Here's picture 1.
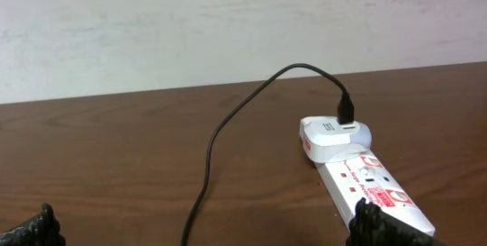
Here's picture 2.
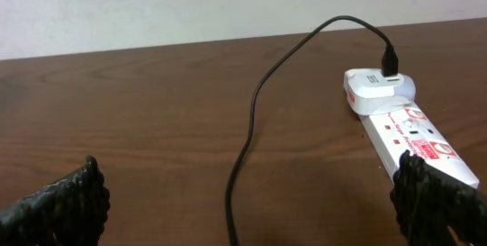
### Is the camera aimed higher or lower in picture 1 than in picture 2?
higher

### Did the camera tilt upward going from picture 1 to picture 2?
no

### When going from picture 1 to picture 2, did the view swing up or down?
down

